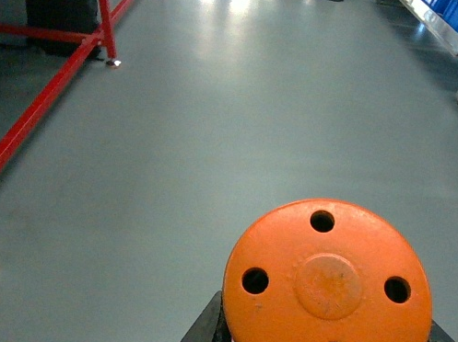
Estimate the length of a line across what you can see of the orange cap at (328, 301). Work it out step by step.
True size: about 4.1 cm
Opposite edges: (223, 301), (430, 301)
Apparent size = 430 - 223 = 207 px
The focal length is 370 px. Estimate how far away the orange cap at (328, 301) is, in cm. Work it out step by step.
Distance = focal length * true size / apparent size = 370 * 4.1 / 207 = 7.3 cm
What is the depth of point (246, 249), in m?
0.08
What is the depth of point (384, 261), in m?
0.07
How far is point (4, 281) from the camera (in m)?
1.09
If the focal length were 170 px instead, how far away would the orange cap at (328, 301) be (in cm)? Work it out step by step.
Distance = focal length * true size / apparent size = 170 * 4.1 / 207 = 3.4 cm
